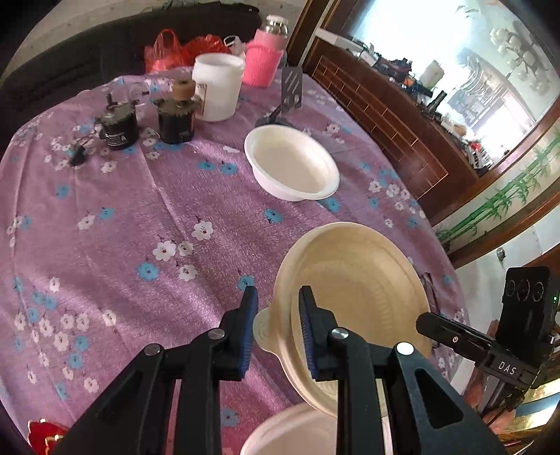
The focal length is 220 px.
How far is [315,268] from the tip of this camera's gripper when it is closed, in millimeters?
47

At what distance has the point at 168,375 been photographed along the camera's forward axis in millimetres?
61

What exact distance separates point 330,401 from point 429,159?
1.000 m

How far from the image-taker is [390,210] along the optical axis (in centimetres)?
35.9

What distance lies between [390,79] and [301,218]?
97.1 centimetres

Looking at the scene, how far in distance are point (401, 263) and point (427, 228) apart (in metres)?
0.285

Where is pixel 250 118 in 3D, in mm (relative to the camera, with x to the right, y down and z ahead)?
(-53, -218, 352)

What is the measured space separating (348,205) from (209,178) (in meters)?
0.213

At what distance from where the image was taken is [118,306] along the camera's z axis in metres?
0.166

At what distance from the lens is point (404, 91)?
0.700 metres

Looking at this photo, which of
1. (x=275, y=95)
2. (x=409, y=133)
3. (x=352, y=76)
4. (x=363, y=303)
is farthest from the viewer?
(x=352, y=76)

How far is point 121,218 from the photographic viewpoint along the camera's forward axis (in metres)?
0.205

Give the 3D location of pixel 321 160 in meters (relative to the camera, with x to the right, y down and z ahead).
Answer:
(0.062, -0.112, 0.299)

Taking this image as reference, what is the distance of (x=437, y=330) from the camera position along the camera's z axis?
125mm

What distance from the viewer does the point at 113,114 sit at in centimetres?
19.9

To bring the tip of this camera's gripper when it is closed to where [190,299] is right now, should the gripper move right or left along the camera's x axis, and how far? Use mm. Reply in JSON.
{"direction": "left", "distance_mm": 90}

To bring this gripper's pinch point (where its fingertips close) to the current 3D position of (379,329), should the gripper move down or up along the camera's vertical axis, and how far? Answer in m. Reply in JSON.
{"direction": "down", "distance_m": 0.050}

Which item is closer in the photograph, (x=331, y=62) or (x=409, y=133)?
(x=409, y=133)

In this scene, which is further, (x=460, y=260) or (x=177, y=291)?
(x=460, y=260)

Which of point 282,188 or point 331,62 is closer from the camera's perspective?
point 282,188

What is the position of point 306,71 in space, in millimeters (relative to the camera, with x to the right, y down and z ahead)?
(177, -1086, 1106)

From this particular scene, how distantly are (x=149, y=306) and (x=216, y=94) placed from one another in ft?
1.006

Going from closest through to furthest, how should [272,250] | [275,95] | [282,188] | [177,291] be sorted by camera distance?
[177,291] → [282,188] → [272,250] → [275,95]

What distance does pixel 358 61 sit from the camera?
2.522ft

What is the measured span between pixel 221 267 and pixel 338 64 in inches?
48.98

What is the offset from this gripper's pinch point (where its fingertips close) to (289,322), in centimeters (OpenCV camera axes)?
(0.6, 1.0, -2.7)

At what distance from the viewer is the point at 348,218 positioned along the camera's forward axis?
1.041ft
